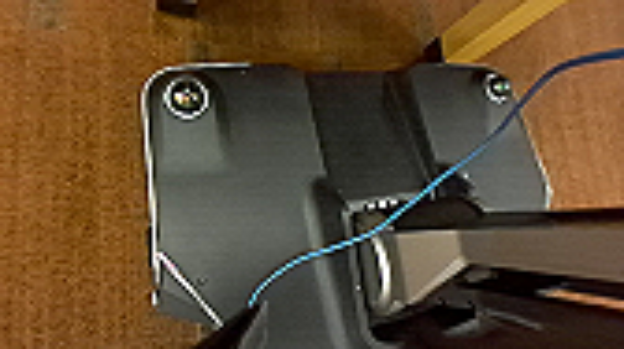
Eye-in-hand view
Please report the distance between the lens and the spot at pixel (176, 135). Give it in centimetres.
43.1
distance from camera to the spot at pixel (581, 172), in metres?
1.107
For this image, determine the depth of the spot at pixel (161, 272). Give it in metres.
0.393
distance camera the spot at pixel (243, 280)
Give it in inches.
16.3
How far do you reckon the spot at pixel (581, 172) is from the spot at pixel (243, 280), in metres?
1.200
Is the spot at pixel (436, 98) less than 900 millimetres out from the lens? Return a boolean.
True
